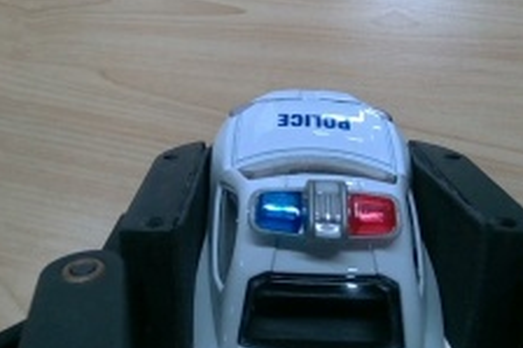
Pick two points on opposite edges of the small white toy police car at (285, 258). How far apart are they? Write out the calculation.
Real size ≈ 3.7 cm
Edges: (201, 258), (426, 258)
Size in the image = 426 - 201 = 225 px
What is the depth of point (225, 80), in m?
0.227
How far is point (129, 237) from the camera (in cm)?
7.0
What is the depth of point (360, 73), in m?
0.224
